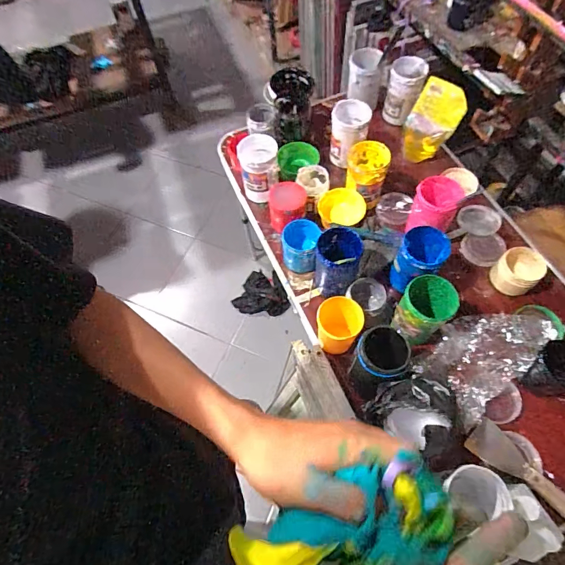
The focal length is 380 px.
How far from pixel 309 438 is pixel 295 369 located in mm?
560

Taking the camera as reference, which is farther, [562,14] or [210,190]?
[210,190]

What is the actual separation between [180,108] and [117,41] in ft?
1.472

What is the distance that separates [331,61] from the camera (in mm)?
1919

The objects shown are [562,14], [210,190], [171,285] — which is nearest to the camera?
[562,14]

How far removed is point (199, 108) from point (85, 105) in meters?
0.613

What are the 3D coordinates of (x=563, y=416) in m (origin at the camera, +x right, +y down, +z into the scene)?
(0.535, 0.254, 0.722)

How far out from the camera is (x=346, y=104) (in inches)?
37.84

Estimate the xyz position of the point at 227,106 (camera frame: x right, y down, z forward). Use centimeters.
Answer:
(-31.4, -100.5, 216.7)

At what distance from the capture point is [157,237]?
5.903ft

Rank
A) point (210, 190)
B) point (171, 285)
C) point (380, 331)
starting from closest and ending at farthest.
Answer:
point (380, 331) < point (171, 285) < point (210, 190)

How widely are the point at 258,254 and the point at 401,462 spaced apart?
1466mm

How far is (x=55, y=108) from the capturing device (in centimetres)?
182.1

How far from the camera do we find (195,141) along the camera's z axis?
2.017 meters

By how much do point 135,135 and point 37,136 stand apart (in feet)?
1.527

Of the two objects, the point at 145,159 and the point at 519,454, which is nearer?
the point at 519,454

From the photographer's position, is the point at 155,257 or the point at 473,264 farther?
the point at 155,257

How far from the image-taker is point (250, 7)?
7.590 ft

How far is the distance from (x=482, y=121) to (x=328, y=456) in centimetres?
110.8

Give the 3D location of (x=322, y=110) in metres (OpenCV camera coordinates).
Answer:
(0.118, -0.509, 1.122)

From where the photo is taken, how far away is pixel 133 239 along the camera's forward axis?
180.1 cm

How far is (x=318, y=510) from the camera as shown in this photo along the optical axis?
0.254 m

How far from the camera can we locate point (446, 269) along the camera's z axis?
35.99 inches
